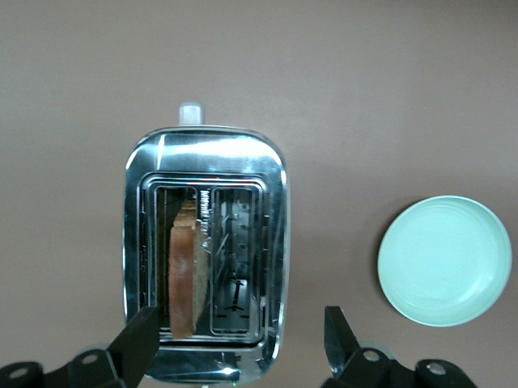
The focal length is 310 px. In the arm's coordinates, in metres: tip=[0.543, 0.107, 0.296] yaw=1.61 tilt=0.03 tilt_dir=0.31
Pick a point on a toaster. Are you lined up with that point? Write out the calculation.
Toaster: pixel (267, 162)
Spot straight below the gripper: (249, 248)
Gap right in the picture ≈ 0.018 m
Gap up in the picture ≈ 0.079 m
Picture right, in the arm's axes = (cos(yaw), sin(yaw)) = (cos(1.61), sin(1.61)) = (-0.039, 0.999)
Picture up, in the arm's axes = (-sin(yaw), cos(yaw)) = (-0.999, -0.039)
Move = gap right · picture right + gap up · picture up = 0.018 · (-0.039, 0.999) + 0.079 · (-0.999, -0.039) = (-0.080, 0.015) m
New position = tip + move = (0.543, 0.107) + (-0.080, 0.015) = (0.463, 0.122) m
Length of the move = √((-0.080)² + 0.015²) = 0.081 m
Lined up (within 0.02 m)? 0.081 ≥ 0.02, so no
